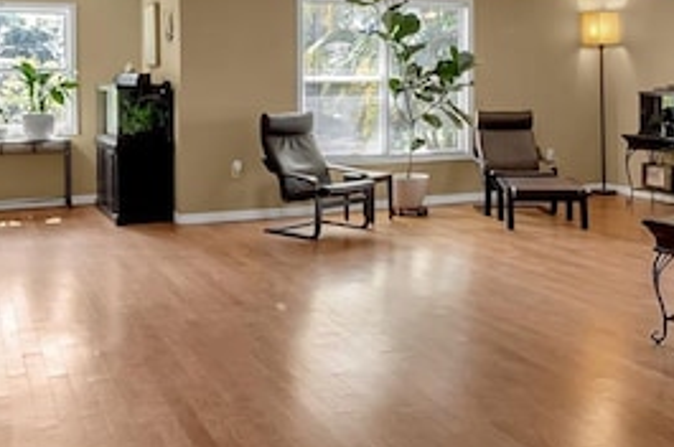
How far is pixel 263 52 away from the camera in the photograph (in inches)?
298

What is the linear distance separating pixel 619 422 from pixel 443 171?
5.65 meters

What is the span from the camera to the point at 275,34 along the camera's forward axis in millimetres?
7593

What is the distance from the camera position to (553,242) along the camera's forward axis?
255 inches

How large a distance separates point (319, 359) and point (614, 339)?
1414 mm

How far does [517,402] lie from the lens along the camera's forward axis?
3321 mm

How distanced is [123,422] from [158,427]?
14 centimetres

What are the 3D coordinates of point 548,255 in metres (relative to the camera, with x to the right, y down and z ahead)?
(1.50, 0.21, 6.01)

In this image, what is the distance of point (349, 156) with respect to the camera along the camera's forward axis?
27.0 feet

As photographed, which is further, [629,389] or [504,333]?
[504,333]

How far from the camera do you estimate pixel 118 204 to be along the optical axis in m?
7.40

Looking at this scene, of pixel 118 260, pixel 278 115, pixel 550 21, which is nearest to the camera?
pixel 118 260

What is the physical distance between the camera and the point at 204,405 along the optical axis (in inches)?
131

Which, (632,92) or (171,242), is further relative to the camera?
(632,92)

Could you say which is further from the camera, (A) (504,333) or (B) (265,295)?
(B) (265,295)

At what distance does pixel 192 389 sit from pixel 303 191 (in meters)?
3.29

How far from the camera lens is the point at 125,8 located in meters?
8.53

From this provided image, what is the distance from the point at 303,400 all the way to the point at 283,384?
19cm

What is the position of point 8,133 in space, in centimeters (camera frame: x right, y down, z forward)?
(-324, -91, 831)

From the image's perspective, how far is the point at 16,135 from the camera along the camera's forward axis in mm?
8333

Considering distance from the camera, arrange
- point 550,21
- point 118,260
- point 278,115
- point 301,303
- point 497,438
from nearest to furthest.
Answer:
point 497,438 → point 301,303 → point 118,260 → point 278,115 → point 550,21

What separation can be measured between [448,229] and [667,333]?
310 cm

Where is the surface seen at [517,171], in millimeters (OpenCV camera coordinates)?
(1681, -499, 7784)
